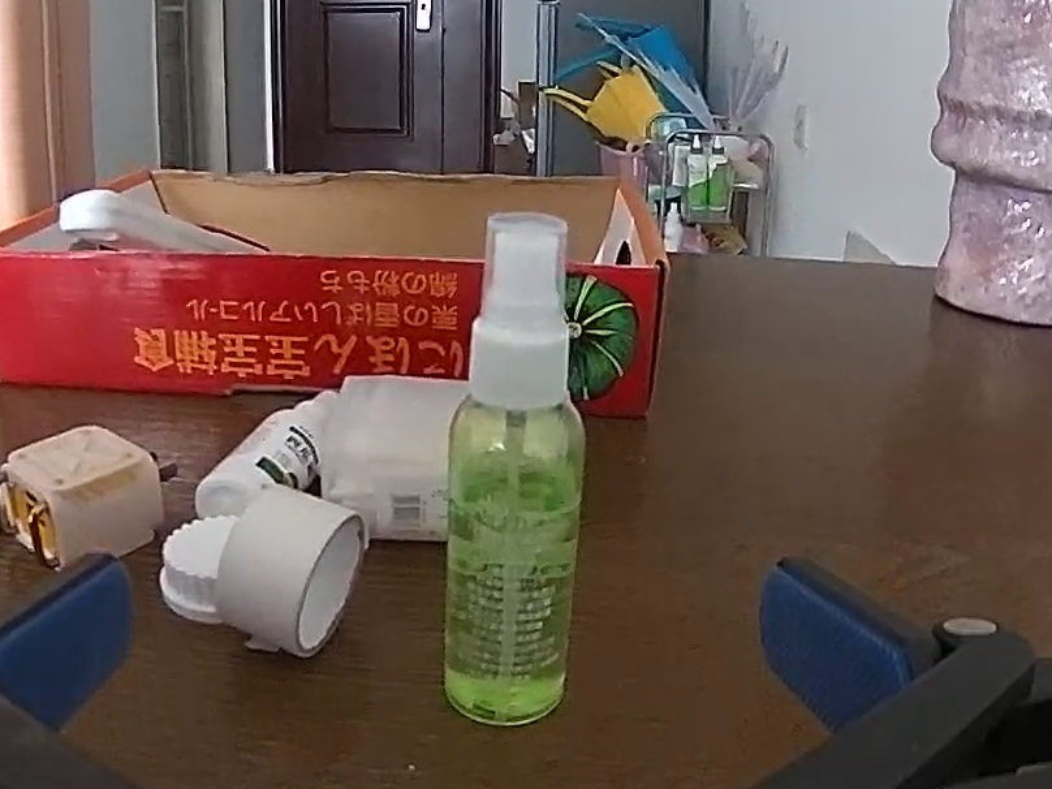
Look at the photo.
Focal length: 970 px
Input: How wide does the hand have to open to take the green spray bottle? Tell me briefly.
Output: Around 3.1 centimetres across.
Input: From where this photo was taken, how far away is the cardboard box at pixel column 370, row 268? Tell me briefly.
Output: 40.6 centimetres or so.
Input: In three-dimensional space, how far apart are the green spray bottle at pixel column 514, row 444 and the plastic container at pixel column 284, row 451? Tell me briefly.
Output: Somewhere around 13.9 centimetres.
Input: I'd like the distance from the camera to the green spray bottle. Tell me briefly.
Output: It's roughly 21.3 centimetres from the lens.
